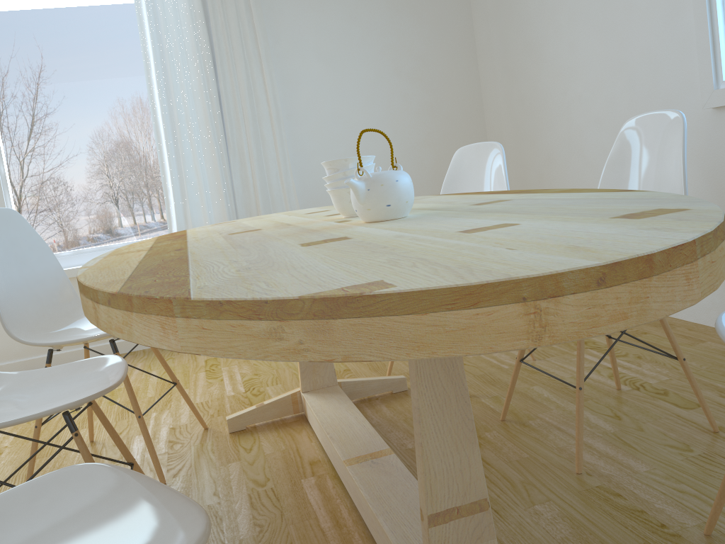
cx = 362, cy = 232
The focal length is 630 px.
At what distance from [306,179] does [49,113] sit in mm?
1521

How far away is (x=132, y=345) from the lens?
12.1ft

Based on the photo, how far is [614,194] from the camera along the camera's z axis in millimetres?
1255

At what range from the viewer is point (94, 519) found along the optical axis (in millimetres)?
787

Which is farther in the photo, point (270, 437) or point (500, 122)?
point (500, 122)

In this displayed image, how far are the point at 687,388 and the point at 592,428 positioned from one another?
43cm

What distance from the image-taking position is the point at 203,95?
363 cm

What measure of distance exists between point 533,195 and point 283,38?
270 centimetres

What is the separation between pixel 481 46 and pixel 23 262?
3.08m

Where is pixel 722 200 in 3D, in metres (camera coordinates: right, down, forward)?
(1.42, -0.13, 2.47)

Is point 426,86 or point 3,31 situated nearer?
point 3,31

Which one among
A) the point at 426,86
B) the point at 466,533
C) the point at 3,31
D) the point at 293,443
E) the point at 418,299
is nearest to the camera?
the point at 418,299

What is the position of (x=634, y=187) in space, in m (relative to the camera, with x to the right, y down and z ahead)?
(0.83, -0.14, 1.91)

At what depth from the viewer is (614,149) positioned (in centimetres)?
199

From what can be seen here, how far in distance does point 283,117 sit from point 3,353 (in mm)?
2094

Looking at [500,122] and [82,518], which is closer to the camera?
[82,518]

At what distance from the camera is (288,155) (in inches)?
150

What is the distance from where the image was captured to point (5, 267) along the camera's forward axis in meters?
2.01

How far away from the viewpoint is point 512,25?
373 centimetres

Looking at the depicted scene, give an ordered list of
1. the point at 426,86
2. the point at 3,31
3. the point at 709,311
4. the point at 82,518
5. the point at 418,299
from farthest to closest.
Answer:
1. the point at 426,86
2. the point at 3,31
3. the point at 709,311
4. the point at 82,518
5. the point at 418,299

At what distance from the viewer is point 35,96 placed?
11.7 feet

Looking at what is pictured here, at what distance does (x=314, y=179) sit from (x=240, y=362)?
4.30ft

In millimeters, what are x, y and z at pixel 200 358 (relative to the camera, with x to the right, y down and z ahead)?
(-857, 666, 3306)
